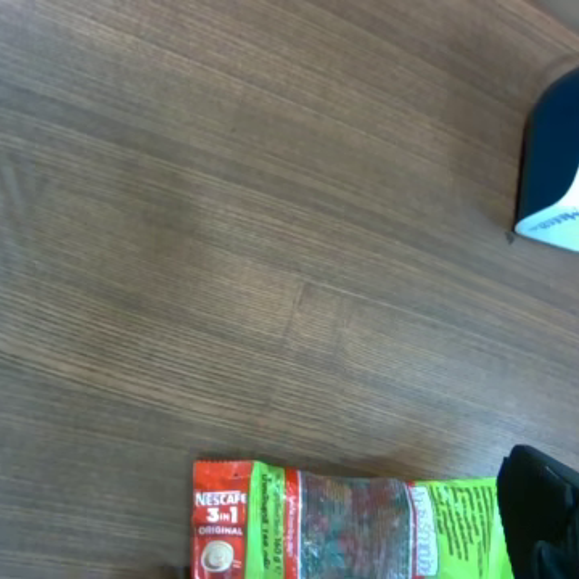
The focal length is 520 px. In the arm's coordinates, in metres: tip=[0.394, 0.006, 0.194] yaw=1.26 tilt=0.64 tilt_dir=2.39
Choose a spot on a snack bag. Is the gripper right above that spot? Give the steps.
Snack bag: at (290, 523)
Where the gripper would land: (128, 392)
Error right in the image ≈ 0.091 m
Error up in the image ≈ -0.075 m
Image right, in the arm's axes = (cos(yaw), sin(yaw)) = (cos(1.26), sin(1.26)) = (0.306, 0.952)
Image up, in the arm's axes = (-sin(yaw), cos(yaw)) = (-0.952, 0.306)
Move = error right × image right + error up × image up = 0.091 × (0.306, 0.952) + (-0.075) × (-0.952, 0.306) = (0.099, 0.064) m
New position = tip + move = (0.394, 0.006) + (0.099, 0.064) = (0.493, 0.070) m
Distance to move = √(0.099² + 0.064²) = 0.118 m
Lined up (within 0.02 m)? 0.118 ≥ 0.02, so no
